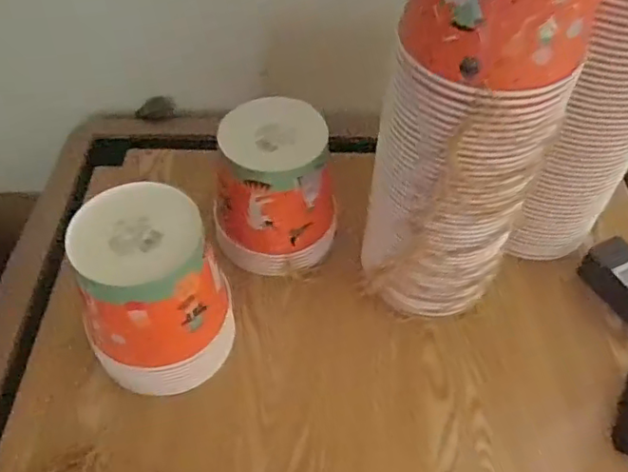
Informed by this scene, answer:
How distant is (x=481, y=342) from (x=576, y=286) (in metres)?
0.15

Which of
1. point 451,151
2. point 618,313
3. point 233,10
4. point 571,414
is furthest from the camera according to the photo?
point 233,10

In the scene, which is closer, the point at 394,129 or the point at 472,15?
the point at 472,15

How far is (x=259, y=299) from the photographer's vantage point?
72.5 centimetres

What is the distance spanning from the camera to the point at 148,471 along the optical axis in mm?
589

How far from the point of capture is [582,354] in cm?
70.1

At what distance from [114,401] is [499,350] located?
44.9cm

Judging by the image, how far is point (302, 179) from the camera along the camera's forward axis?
2.210 feet

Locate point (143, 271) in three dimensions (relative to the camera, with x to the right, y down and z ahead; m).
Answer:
(-0.159, 0.033, 0.536)

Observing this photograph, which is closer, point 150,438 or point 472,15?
point 472,15

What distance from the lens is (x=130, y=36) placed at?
0.94 m

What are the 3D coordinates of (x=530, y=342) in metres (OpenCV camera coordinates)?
(0.257, 0.126, 0.707)

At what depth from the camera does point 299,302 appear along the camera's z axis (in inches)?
28.51

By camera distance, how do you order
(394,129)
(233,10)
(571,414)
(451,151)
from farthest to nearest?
(233,10) → (571,414) → (394,129) → (451,151)

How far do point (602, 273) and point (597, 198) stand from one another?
0.09 metres

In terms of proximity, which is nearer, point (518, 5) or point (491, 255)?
point (518, 5)

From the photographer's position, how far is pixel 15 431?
0.61 meters

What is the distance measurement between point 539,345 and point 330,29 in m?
0.59

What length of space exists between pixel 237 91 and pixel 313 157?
0.39 metres

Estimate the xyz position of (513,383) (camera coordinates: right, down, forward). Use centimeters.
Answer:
(22.6, 16.8, 67.6)

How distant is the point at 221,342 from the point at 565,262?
0.45 m

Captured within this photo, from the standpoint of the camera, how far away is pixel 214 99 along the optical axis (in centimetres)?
99.4

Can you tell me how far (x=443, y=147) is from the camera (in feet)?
1.72
